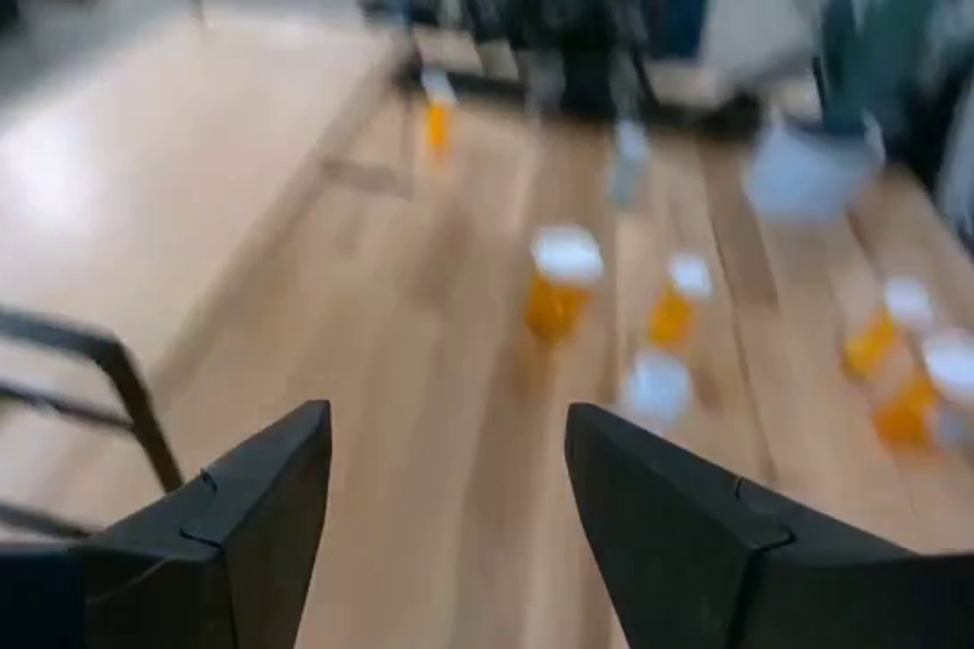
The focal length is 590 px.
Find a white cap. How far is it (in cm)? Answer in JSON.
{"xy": [569, 258], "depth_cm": 40.0}
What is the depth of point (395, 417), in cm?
38.1
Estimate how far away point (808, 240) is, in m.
0.539
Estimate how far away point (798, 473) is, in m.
0.362
